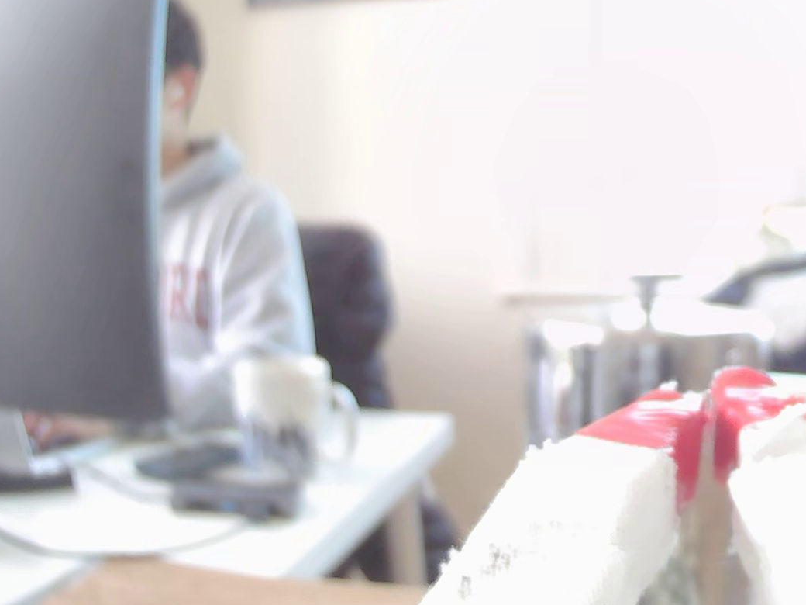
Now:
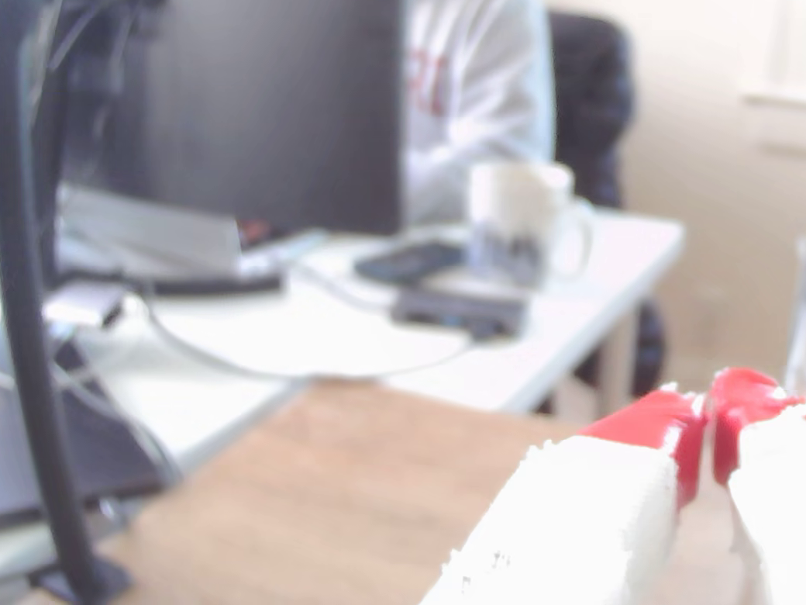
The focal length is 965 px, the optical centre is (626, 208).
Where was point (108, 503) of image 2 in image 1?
out of view
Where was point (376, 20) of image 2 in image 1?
[124, 201]
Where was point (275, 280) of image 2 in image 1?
[66, 478]
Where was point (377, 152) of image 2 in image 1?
[136, 334]
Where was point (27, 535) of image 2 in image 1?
out of view
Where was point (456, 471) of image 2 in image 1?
out of view
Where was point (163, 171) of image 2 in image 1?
out of view
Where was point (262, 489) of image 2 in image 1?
out of view
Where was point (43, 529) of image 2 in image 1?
out of view
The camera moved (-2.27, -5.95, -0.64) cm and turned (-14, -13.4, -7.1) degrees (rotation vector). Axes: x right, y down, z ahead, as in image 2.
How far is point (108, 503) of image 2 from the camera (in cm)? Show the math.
Match in image 1: out of view, so can't triangulate
Depth by eye ~ 43.5 cm
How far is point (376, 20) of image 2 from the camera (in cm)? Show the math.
Match in image 1: (124, 201)
Lens distortion: too large to triangulate
Depth by eye ~ 64.7 cm
